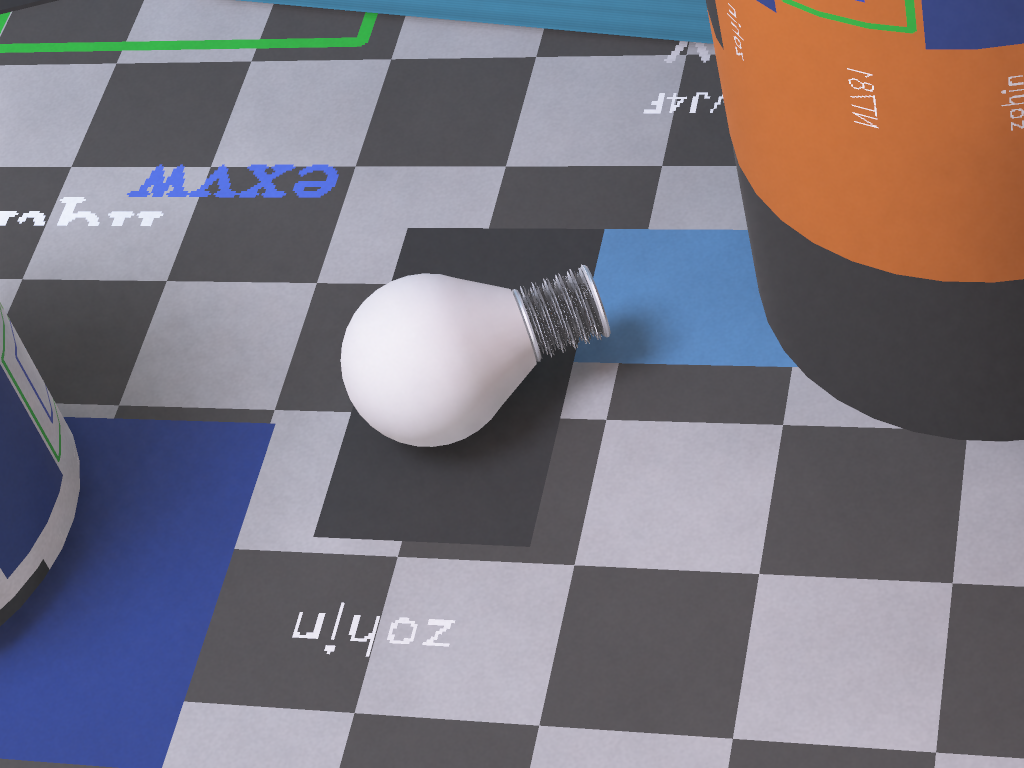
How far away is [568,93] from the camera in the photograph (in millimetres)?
468

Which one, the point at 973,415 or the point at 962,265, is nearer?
the point at 962,265

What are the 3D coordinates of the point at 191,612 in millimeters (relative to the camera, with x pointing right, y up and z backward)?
(-55, -40, -401)

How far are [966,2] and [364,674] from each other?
0.489 ft

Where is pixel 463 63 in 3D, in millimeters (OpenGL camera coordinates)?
(-10, 66, -480)

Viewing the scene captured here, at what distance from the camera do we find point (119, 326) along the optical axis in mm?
450

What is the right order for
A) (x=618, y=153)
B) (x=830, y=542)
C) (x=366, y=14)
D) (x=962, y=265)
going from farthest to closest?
(x=366, y=14), (x=618, y=153), (x=830, y=542), (x=962, y=265)

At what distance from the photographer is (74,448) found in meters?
0.421

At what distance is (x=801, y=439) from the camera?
0.399 m

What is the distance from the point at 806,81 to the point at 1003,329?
0.056 meters

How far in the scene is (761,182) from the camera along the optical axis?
377mm

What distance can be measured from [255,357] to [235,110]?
0.071 metres

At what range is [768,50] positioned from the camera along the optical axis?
34.6 centimetres

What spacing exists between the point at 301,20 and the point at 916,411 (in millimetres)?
178

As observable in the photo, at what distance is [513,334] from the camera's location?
1.311 feet

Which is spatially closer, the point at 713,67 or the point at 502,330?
the point at 502,330

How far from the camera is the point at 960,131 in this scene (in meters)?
0.337
